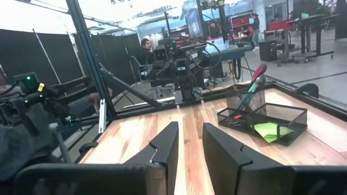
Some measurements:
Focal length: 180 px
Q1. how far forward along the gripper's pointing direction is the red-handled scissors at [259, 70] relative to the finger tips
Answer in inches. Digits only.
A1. 15.0

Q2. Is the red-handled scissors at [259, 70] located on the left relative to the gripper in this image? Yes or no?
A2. no

